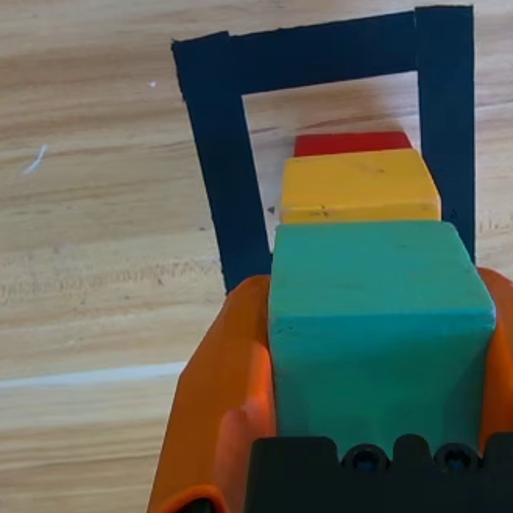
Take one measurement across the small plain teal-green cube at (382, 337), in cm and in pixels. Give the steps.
Real span ~ 4.0 cm
Opposite edges: (270, 341), (492, 334)
Span in the image = sqrt((492 - 270)**2 + (341 - 334)**2) = 222 px
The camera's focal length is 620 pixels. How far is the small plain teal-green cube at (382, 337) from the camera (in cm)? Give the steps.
Distance = focal length * real span / span in the image = 620 * 4.0 / 222 = 11.2 cm
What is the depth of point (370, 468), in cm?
8.2
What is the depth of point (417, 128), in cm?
22.3
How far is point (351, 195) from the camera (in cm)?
15.5
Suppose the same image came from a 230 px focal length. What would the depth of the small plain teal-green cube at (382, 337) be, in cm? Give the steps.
Distance = focal length * real span / span in the image = 230 * 4.0 / 222 = 4.1 cm
